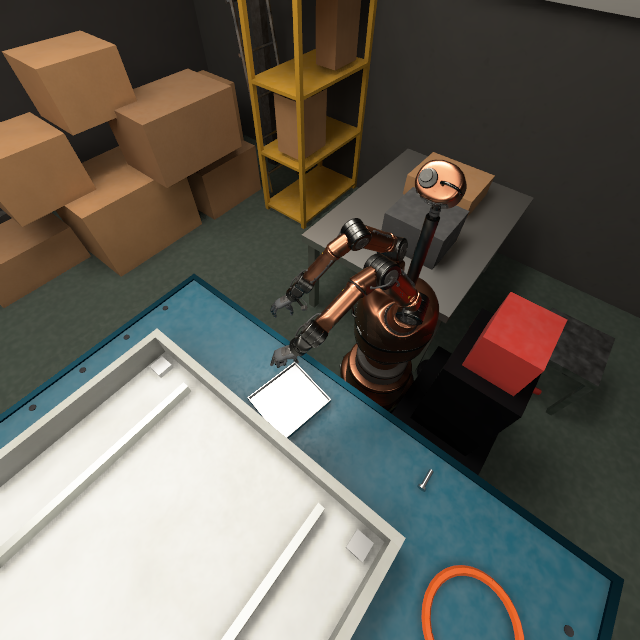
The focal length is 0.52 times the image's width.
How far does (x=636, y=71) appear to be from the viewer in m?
2.062

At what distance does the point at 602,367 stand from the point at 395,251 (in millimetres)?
1633

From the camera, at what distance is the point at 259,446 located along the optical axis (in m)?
1.420

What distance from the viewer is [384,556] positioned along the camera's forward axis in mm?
1103

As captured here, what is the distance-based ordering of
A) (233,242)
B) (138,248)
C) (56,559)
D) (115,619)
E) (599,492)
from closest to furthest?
(115,619), (56,559), (599,492), (138,248), (233,242)

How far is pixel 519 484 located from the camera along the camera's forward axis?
7.171 ft

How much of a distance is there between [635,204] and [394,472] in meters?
2.662

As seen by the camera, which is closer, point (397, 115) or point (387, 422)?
point (387, 422)

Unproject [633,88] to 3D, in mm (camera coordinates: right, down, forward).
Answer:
(1924, -1421, 2115)

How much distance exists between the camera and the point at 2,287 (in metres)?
2.828

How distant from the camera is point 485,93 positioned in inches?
102.81

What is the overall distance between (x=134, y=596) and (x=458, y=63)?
3.602 metres

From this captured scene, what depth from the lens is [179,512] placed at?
50.36 inches

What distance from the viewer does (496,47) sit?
7.866 feet

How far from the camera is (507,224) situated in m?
2.442

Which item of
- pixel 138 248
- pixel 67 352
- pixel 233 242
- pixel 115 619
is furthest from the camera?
pixel 233 242

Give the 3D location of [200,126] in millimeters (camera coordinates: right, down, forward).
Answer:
(-969, -1570, 2794)

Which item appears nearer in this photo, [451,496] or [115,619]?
[115,619]

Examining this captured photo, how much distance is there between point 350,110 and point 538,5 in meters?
1.654

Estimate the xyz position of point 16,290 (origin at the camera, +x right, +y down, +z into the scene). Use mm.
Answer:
(-2575, -250, 2923)

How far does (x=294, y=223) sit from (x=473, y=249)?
6.278 feet

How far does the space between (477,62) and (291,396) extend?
8.993ft

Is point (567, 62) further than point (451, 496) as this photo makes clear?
Yes
